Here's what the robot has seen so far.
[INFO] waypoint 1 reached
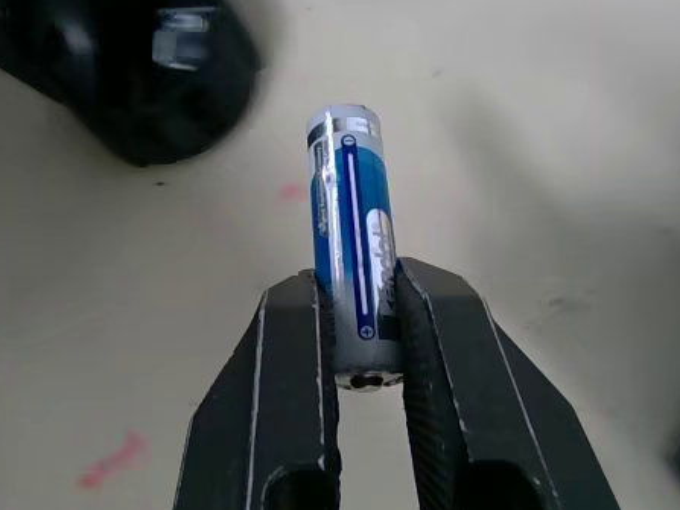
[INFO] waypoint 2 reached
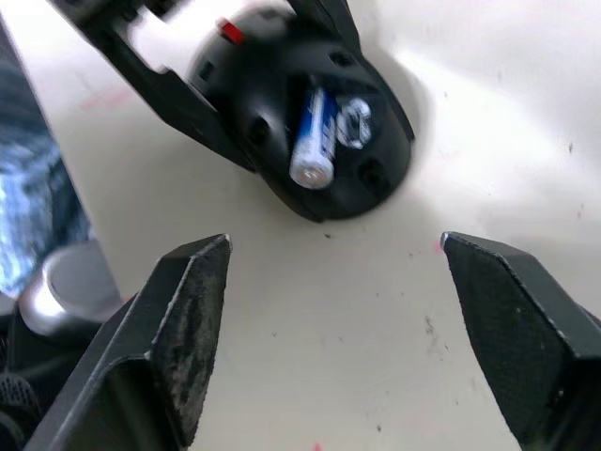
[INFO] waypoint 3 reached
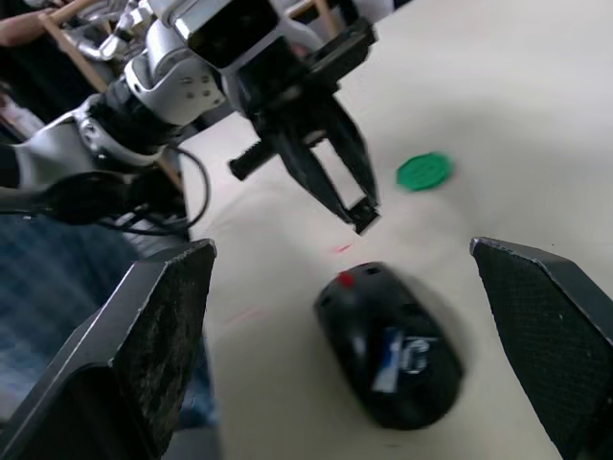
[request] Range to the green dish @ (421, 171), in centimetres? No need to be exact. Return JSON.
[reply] {"result_cm": 32}
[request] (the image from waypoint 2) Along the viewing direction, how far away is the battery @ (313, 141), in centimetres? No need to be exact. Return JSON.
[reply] {"result_cm": 13}
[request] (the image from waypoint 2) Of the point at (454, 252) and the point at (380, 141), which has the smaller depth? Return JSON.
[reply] {"result": "point at (454, 252)"}
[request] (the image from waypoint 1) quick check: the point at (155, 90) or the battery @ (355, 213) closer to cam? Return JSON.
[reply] {"result": "battery @ (355, 213)"}
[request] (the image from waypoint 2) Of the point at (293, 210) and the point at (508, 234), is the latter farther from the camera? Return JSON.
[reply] {"result": false}
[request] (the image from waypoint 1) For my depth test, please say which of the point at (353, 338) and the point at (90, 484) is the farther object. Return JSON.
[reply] {"result": "point at (90, 484)"}
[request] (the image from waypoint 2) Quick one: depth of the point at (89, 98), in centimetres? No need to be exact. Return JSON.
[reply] {"result_cm": 21}
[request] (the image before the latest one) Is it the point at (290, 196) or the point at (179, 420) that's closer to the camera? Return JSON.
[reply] {"result": "point at (179, 420)"}
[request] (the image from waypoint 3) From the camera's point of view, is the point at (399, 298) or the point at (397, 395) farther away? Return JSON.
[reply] {"result": "point at (399, 298)"}
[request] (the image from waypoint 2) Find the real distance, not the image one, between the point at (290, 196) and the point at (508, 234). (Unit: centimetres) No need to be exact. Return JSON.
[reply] {"result_cm": 8}
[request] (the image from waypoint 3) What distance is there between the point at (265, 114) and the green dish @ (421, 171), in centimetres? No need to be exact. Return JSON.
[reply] {"result_cm": 16}
